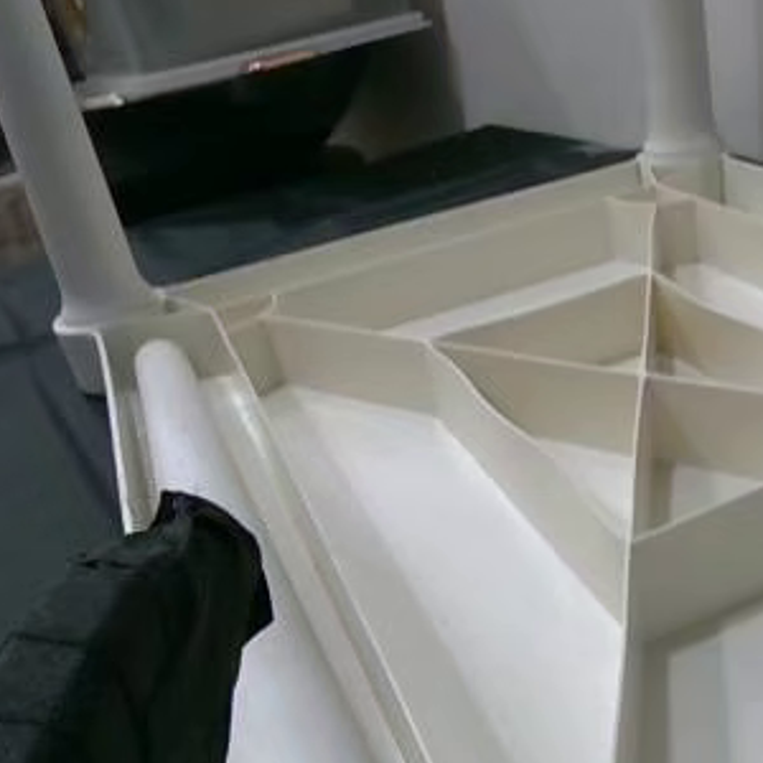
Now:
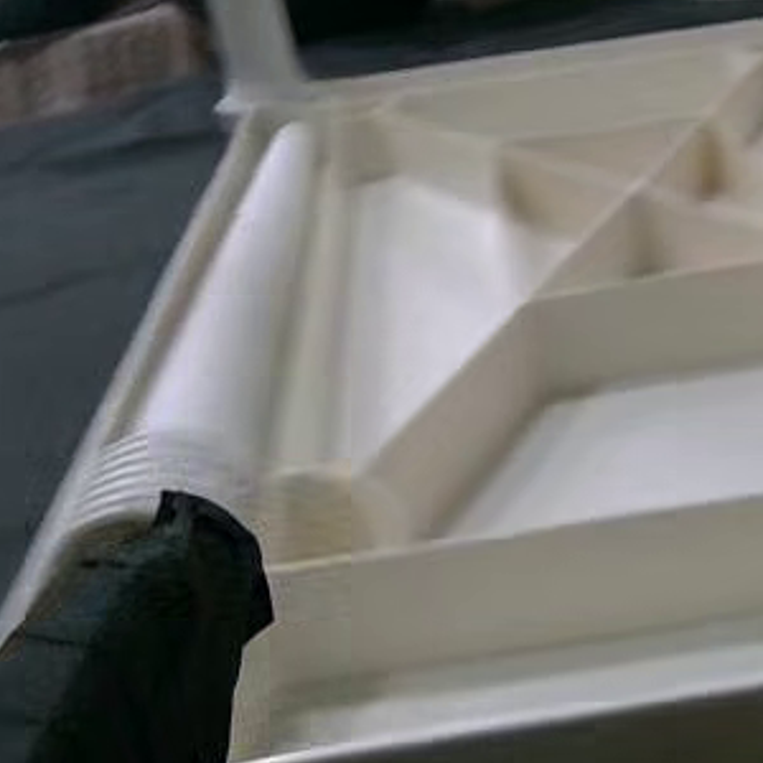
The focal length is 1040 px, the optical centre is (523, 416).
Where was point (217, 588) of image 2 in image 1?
on the gripper
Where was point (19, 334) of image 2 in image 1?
out of view
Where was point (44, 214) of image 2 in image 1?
out of view
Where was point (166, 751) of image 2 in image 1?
on the gripper
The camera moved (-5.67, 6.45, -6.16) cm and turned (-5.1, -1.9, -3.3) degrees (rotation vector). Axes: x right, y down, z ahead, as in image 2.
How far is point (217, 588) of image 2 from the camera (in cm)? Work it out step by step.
Match in image 1: it moves with the camera, so can't triangulate
Estimated depth ~ 9.4 cm
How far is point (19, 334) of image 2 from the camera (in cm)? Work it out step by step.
Match in image 1: out of view, so can't triangulate
Estimated depth ~ 44.1 cm
